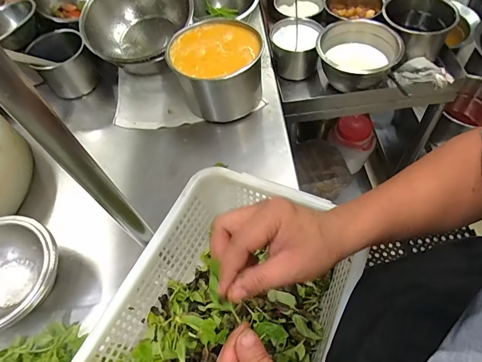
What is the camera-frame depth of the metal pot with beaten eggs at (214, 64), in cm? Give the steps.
Edge pixels: (214, 18), (214, 123)
Real size parallel to the image plane: about 20.5 cm
Apparent size = 123 - 18 = 105 px
Focal length: about 340 px
Distance from the camera = focal length * real size / apparent size = 340 * 20.5 / 105 = 66.4 cm
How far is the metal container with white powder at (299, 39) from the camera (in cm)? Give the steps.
Edge pixels: (296, 18), (296, 81)
Real size parallel to the image plane: about 14.4 cm
Apparent size = 81 - 18 = 63 px
Distance from the camera = focal length * real size / apparent size = 340 * 14.4 / 63 = 77.7 cm
